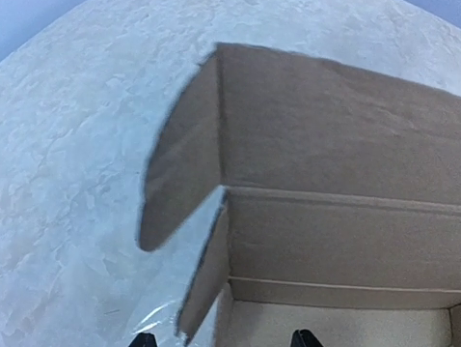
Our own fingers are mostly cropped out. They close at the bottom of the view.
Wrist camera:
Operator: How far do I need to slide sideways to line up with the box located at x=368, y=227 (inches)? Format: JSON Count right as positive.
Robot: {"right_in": 2.5}
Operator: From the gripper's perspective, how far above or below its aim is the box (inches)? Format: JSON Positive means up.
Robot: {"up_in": 0.4}
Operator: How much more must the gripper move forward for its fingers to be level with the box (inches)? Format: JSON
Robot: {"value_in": 1.9}
